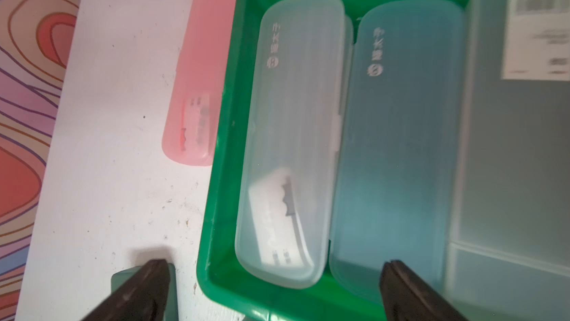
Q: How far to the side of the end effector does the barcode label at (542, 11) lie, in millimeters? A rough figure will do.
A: 167mm to the right
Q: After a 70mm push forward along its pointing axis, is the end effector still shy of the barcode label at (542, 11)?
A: yes
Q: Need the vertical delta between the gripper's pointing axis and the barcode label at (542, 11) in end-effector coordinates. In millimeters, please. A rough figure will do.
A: 93mm up
